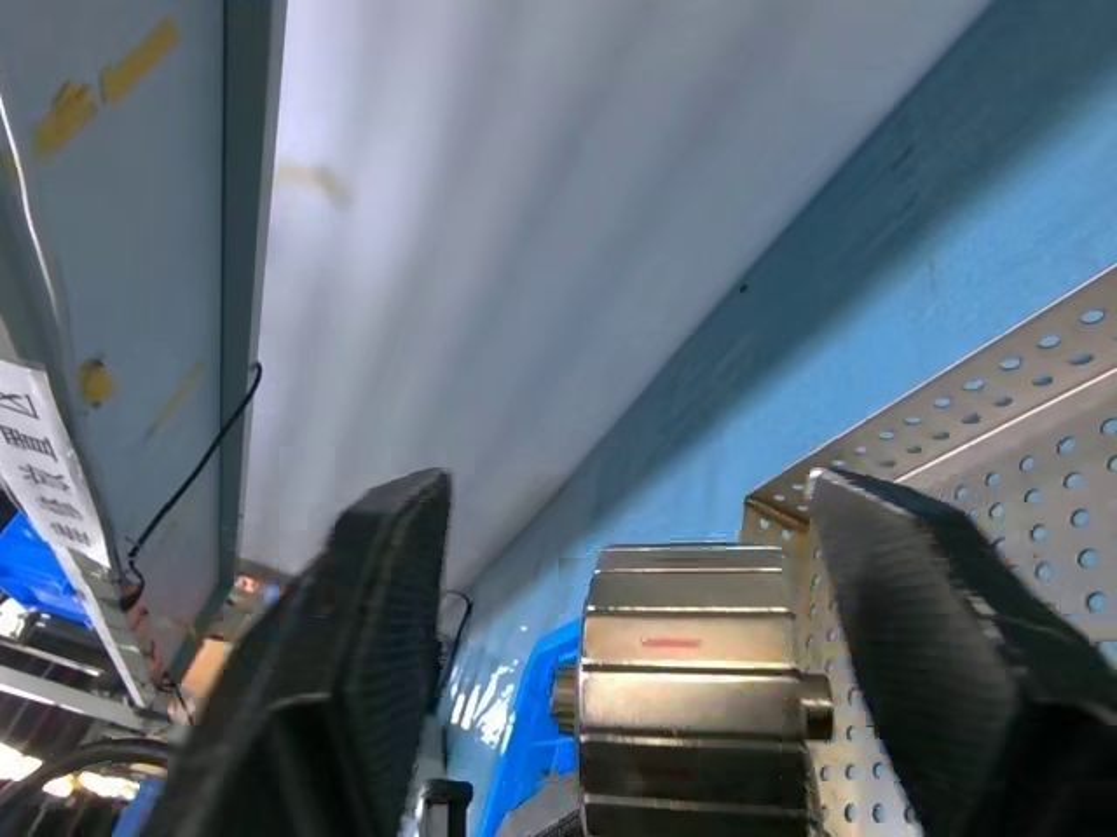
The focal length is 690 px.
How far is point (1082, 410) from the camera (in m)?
0.241
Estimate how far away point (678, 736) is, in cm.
8.5
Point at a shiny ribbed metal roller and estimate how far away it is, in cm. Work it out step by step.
Position in the image: (688, 705)
Edges: (552, 690), (828, 690)
Size in the image = 828 - 552 = 276 px
Physical size ≈ 3.7 cm
Distance from the camera = focal length * physical size / size in the image = 690 * 3.7 / 276 = 9.2 cm
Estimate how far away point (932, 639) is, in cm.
7.3
